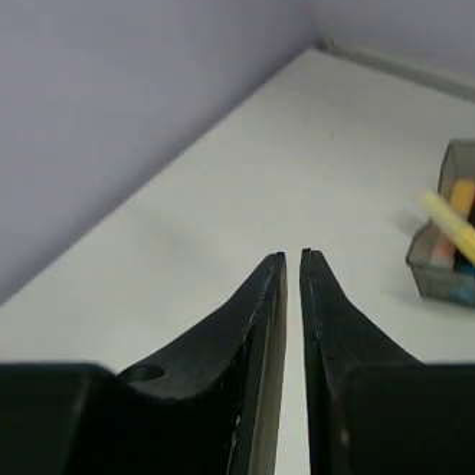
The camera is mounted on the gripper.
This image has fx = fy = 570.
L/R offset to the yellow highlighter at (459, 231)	14.2 centimetres right
